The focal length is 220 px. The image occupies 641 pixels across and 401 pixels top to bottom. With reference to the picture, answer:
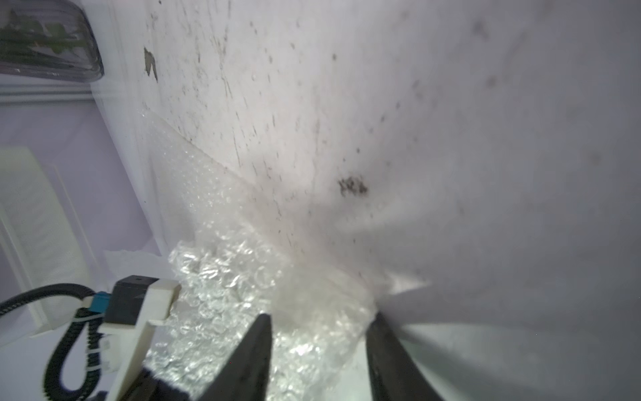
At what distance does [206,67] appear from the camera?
0.139 m

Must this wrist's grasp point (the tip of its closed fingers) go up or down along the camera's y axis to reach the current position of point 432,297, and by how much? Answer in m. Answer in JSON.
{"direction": "up", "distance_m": 0.019}

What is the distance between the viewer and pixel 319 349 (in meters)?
0.108

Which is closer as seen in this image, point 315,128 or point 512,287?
point 512,287

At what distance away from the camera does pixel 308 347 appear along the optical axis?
0.110 meters

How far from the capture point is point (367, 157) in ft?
0.258

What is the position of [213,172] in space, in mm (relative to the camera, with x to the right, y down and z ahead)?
(-79, -19, 171)

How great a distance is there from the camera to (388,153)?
0.237 feet

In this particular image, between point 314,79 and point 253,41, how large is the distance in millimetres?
40

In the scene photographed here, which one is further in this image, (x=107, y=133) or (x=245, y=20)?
(x=107, y=133)

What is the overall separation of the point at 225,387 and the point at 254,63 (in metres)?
0.115

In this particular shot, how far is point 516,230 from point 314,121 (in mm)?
70

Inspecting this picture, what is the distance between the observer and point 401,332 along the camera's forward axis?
0.092 m

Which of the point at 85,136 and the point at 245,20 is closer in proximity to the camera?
the point at 245,20

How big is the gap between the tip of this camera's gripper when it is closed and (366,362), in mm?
30

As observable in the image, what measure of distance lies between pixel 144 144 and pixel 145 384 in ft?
0.960

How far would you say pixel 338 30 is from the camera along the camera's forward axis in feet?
0.232

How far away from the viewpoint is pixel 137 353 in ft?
0.574

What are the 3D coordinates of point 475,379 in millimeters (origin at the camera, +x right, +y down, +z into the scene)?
(53, 57, 75)

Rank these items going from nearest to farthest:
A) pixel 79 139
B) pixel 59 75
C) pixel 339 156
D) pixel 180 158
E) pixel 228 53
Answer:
pixel 339 156, pixel 228 53, pixel 180 158, pixel 59 75, pixel 79 139

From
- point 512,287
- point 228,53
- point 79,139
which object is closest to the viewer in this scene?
point 512,287

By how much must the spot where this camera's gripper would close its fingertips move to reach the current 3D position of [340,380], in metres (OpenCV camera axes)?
(0.013, 0.045, 0.032)

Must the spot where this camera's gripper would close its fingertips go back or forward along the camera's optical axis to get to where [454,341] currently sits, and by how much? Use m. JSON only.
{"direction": "back", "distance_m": 0.019}

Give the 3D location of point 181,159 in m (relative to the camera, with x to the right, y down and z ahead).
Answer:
(-0.137, -0.038, 0.228)

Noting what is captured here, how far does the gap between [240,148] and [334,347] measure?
0.110 m

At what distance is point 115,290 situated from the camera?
186 mm

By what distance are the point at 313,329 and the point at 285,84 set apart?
105mm
